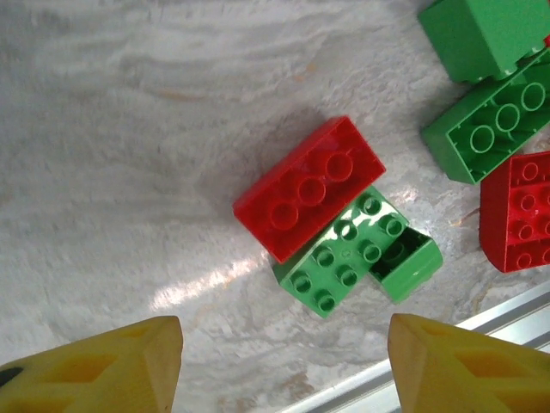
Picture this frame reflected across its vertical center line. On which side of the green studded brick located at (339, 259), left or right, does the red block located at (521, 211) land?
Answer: left
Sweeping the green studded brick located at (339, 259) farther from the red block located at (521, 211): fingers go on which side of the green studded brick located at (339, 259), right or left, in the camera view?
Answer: right
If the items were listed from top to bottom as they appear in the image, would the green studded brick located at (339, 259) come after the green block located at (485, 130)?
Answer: yes
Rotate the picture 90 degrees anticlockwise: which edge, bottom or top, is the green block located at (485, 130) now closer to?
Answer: top
